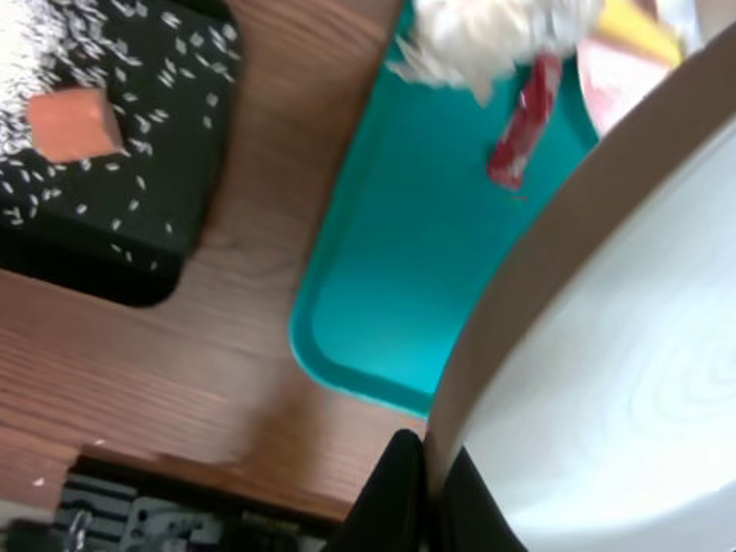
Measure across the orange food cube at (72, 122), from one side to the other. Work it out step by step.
True size ≈ 3.8 cm
Edges: (66, 89), (79, 158)
Size in pixels = √((79 − 66)² + (158 − 89)²) = 70 px
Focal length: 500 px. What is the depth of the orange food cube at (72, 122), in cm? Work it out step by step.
Distance from the camera = focal length × true size ÷ size in pixels = 500 × 3.8 ÷ 70 = 27.1 cm
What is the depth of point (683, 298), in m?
0.09
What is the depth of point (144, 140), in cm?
30.9
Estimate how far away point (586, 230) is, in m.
0.06
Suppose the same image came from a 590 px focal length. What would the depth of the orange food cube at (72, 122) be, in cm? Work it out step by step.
Distance from the camera = focal length × true size ÷ size in pixels = 590 × 3.8 ÷ 70 = 32.0 cm
